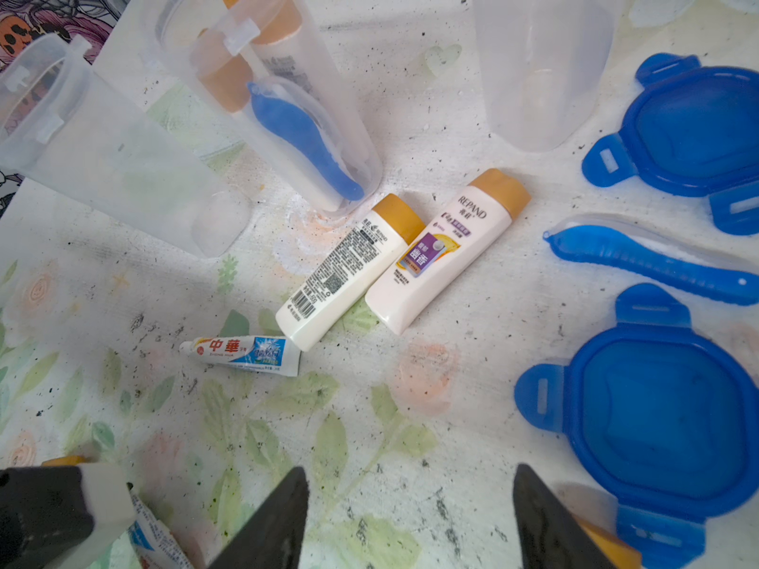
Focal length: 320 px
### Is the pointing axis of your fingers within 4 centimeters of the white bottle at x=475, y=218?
nope

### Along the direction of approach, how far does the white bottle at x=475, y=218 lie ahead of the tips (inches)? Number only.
5.4

